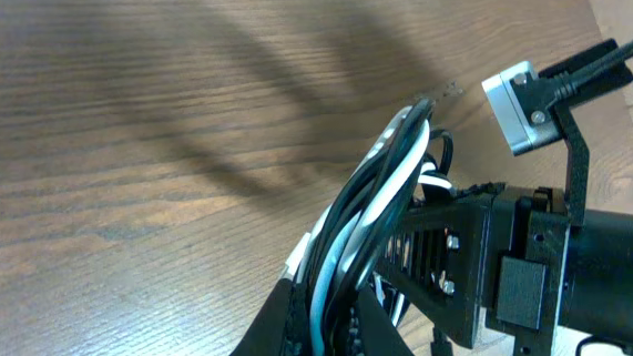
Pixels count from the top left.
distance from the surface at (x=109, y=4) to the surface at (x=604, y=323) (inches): 13.1
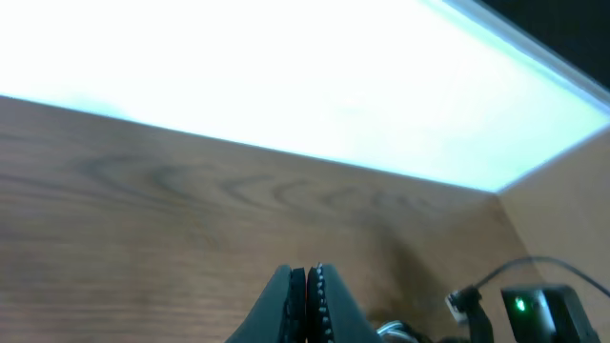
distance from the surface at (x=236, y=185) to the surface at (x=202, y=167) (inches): 2.5
